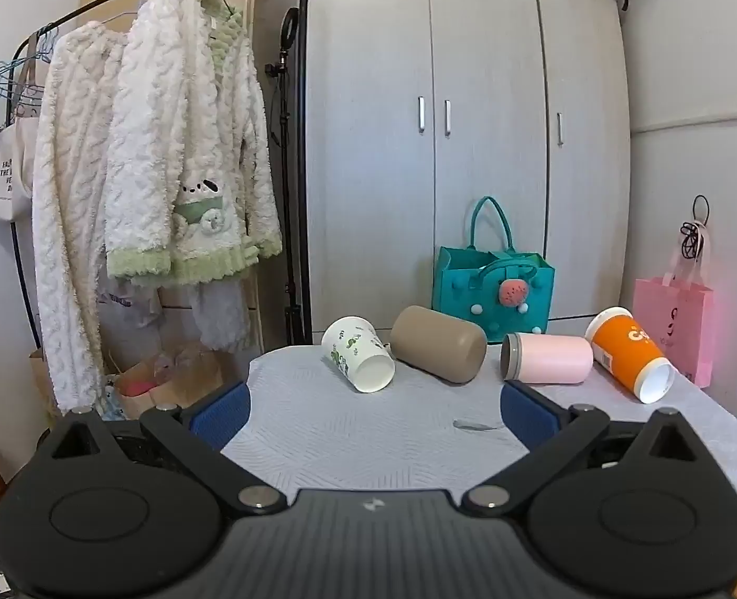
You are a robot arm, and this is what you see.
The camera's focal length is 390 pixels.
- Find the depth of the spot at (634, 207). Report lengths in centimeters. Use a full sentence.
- From the viewpoint of this photo, the spot at (634, 207) is 108.2 cm away.
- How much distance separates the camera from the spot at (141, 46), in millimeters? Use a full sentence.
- The spot at (141, 46) is at a depth of 478 mm.
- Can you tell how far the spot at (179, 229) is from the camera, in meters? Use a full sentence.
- The distance between the lens and the spot at (179, 229) is 0.659 m.
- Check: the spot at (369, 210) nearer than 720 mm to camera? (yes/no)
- No.
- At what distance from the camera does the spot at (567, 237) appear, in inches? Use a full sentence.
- The spot at (567, 237) lies at roughly 42.8 in from the camera.
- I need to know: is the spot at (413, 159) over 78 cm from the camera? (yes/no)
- Yes.
